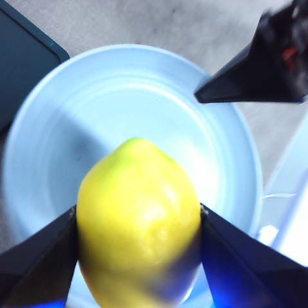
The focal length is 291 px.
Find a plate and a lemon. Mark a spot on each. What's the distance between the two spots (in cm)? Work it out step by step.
Plate: at (122, 109), depth ≈ 25.4 cm
Lemon: at (137, 246), depth ≈ 10.2 cm
Offset across the image ≈ 7.3 cm
Depth offset = 25.4 - 10.2 = 15.2 cm
Distance = √(offset across the image² + depth offset²) = √(7.3² + 15.2²) = 16.9 cm
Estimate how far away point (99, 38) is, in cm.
38.6
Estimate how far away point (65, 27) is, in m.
0.379
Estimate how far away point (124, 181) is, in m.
0.109
